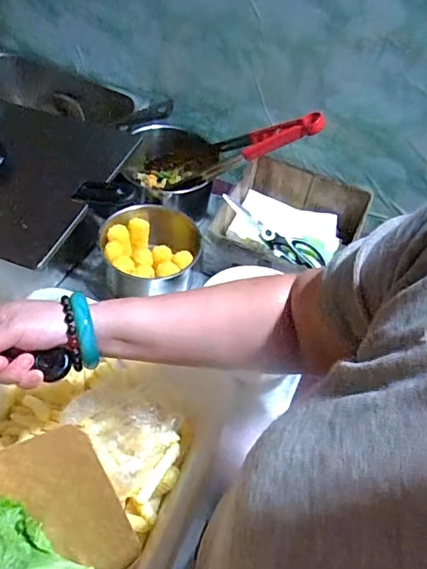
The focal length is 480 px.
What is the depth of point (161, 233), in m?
0.707
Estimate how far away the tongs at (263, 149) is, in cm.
75.8
